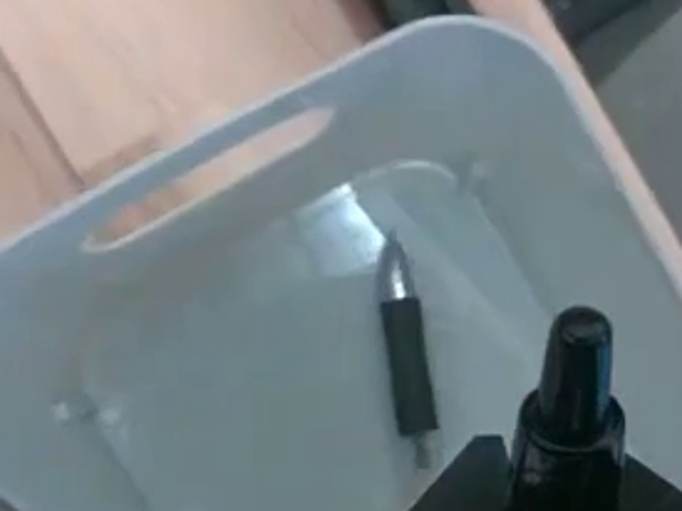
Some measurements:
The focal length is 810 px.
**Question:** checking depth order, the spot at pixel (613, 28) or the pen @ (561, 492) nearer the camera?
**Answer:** pen @ (561, 492)

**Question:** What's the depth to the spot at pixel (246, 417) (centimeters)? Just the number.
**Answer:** 22.7

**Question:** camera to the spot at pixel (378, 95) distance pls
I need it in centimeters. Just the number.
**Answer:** 17.4

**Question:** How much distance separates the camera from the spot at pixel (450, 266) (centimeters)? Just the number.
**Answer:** 23.1

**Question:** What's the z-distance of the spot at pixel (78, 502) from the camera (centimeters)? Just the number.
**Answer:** 19.3

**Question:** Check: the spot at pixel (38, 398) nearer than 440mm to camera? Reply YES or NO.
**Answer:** YES

